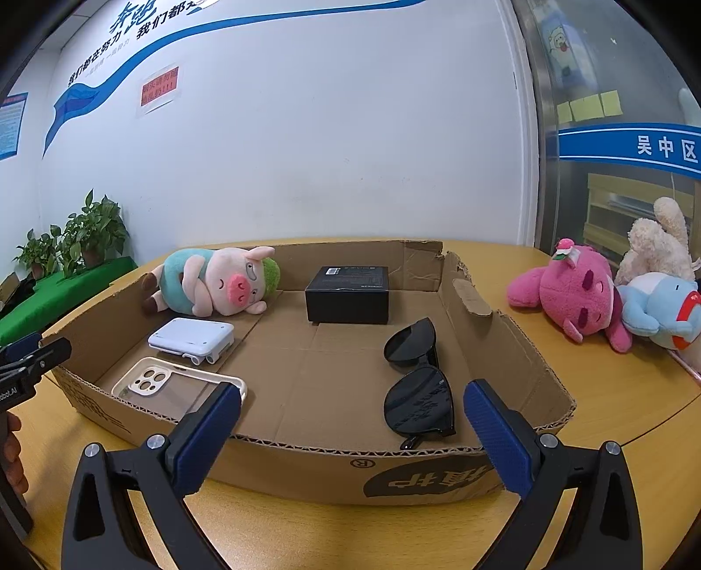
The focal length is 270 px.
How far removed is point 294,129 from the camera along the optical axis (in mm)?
707

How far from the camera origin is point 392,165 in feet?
2.406

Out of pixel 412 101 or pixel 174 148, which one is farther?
pixel 174 148

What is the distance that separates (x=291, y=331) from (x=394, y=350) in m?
0.134

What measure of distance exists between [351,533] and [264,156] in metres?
0.929

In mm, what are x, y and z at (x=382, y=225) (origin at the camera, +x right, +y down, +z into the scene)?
(97, -249, 817)

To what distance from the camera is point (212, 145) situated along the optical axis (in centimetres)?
74.1

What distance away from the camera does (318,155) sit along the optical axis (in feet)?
2.432

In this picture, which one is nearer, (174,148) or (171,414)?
(171,414)

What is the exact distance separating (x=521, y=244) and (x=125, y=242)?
1.664 meters

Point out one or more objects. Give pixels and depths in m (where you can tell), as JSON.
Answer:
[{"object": "cream phone case", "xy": [149, 384], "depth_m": 0.215}, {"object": "black box", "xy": [348, 296], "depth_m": 0.316}, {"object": "shallow cardboard box", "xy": [307, 465], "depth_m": 0.102}, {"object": "pig plush", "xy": [215, 281], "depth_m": 0.322}, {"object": "glass door", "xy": [614, 132]}]

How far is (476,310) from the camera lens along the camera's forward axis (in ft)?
0.710

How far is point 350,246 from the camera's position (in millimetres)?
413

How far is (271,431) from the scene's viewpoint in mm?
184

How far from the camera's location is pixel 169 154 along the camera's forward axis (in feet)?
2.478

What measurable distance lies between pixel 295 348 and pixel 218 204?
2.605ft

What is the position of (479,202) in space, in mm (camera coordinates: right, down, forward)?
(406, -324, 745)

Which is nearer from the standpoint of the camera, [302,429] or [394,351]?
[302,429]
